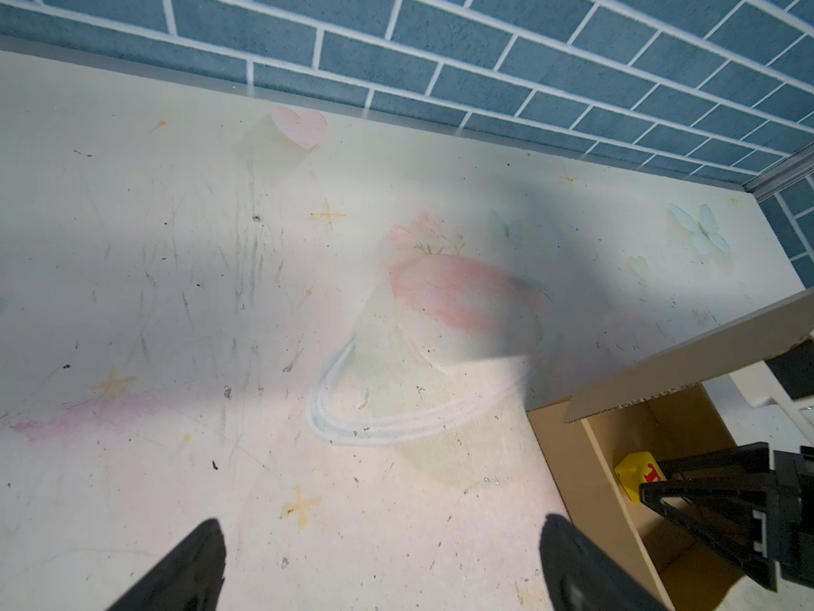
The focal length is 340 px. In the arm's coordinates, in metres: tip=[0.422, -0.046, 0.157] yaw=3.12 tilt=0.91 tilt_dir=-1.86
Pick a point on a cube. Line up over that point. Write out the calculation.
Cube: pixel (636, 469)
Where the gripper would land: (301, 509)
Offset right in the picture ≈ 0.281 m
Offset up in the picture ≈ 0.024 m
Picture right, in the arm's axes = (cos(yaw), sin(yaw)) = (cos(3.12), sin(3.12)) = (-1.000, 0.022)
Picture up, in the arm's axes = (-sin(yaw), cos(yaw)) = (-0.022, -1.000)
Move = offset right × picture right + offset up × picture up = 0.281 × (-1.000, 0.022) + 0.024 × (-0.022, -1.000) = (-0.282, -0.018) m
Goal = tip + move = (0.422, -0.046) + (-0.282, -0.018) = (0.140, -0.064) m
Length of the move = √((-0.282)² + (-0.018)²) = 0.283 m
Lined up to begin with (within 0.02 m)? 0.283 ≥ 0.02, so no
